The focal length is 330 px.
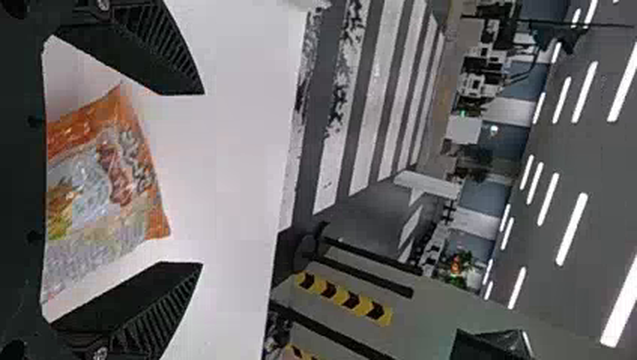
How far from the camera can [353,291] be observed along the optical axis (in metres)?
2.506

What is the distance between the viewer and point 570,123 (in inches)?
284.48

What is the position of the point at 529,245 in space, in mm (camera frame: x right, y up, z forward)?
(5050, -1603, 7743)

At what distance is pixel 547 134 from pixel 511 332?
9.935 m

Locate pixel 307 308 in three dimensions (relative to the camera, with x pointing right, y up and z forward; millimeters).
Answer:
(-89, -1010, 2524)

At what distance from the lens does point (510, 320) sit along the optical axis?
2.435 metres

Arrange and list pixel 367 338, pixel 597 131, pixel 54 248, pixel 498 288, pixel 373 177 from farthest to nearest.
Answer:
pixel 498 288, pixel 597 131, pixel 373 177, pixel 367 338, pixel 54 248

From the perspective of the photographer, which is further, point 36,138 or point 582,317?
point 582,317

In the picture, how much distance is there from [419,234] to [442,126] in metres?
3.910

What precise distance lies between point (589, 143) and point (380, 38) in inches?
192.88

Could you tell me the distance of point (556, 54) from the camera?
1102.0cm

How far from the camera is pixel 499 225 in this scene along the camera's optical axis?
13.027 meters

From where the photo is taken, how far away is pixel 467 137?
809.2 cm

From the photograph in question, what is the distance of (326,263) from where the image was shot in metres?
2.426

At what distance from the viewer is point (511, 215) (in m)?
11.408

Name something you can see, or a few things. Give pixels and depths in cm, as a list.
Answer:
- bag [104, 180]: 25.9 cm

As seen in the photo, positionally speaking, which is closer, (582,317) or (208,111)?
(208,111)

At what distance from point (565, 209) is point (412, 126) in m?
3.439
